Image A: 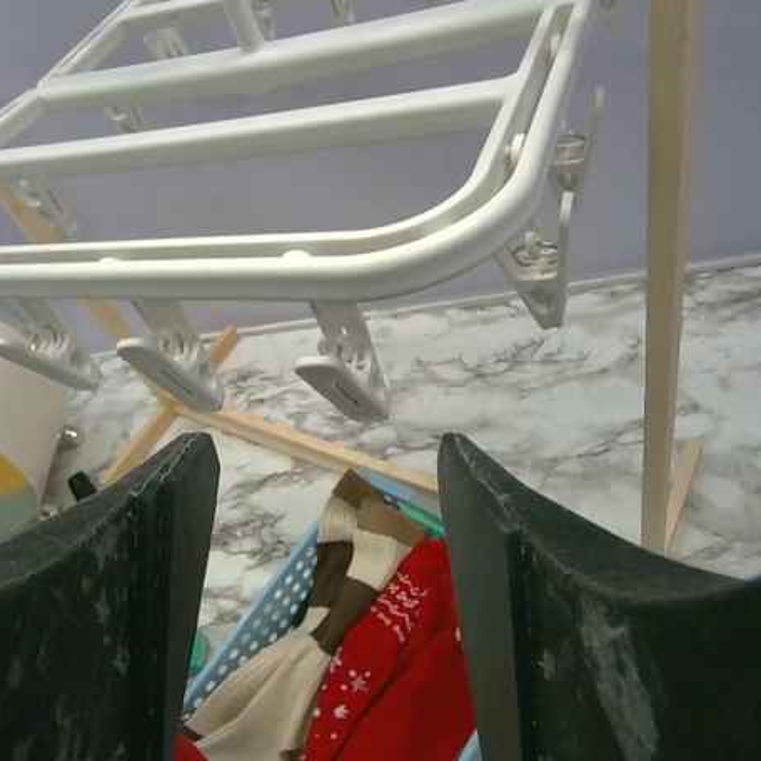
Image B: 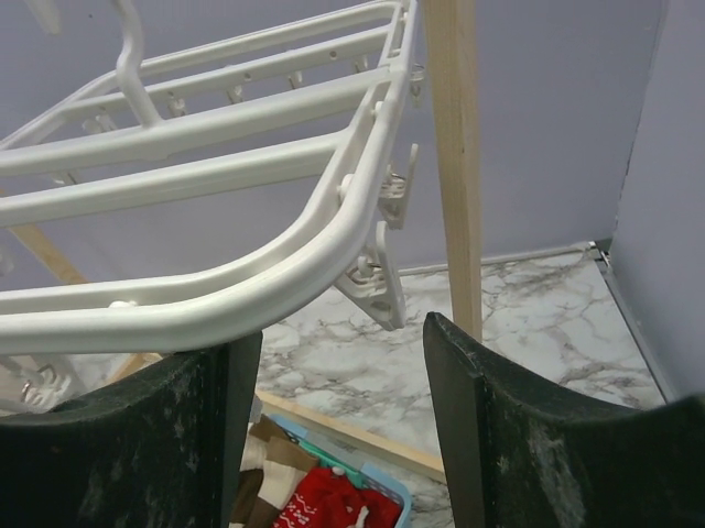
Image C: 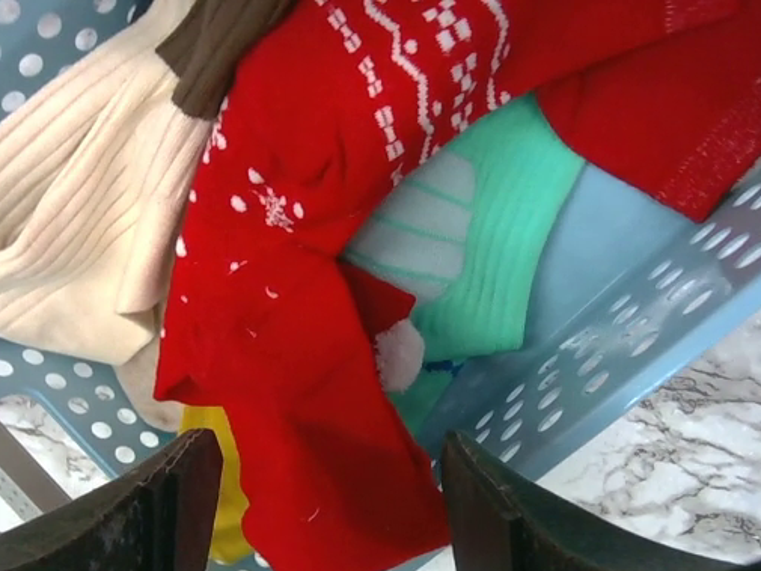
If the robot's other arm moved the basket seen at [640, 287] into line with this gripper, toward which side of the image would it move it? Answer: left
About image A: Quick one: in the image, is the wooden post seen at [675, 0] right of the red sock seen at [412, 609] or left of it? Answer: right
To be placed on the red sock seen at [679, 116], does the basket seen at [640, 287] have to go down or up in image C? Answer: up
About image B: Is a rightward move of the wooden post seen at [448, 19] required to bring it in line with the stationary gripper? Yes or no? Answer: no
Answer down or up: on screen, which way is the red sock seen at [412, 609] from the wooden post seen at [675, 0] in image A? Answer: down
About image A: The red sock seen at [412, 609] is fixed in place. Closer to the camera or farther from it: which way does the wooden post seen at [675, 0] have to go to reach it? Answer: farther
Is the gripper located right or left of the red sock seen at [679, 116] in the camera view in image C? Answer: left
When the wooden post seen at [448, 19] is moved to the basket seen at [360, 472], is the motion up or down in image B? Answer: down
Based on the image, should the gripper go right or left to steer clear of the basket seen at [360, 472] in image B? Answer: left
